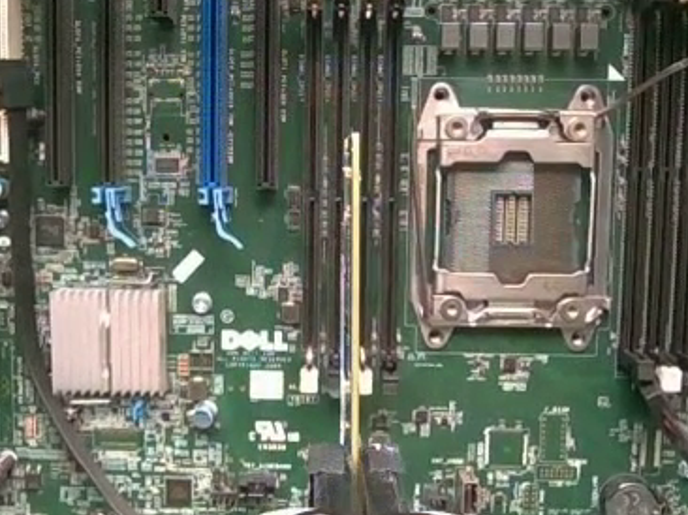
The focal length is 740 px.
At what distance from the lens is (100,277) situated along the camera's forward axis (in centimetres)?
29.2

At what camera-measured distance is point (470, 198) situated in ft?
0.952

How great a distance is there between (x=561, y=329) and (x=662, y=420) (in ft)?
0.157

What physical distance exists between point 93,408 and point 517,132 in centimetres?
20.1

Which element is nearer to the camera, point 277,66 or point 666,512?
point 277,66

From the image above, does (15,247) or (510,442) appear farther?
(510,442)

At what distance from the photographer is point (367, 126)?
28.7 centimetres

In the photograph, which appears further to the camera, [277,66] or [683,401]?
[683,401]

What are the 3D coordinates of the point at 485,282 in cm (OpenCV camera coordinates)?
(5.4, 1.0, 29.2)

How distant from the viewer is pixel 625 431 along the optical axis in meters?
0.305

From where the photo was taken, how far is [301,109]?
287mm

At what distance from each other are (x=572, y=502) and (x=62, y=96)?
260 mm

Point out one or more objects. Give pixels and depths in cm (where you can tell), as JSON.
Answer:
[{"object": "motherboard", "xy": [499, 405], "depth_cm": 30.2}, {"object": "ram", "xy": [354, 301]}, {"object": "cpu socket", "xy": [514, 213], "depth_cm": 29.2}]

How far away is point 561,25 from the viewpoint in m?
0.283

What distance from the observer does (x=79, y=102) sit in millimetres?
284

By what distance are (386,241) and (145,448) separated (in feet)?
0.423

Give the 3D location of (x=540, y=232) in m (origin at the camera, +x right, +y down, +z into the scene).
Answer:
(0.076, -0.010, 0.293)

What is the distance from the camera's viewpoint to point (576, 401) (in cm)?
30.3
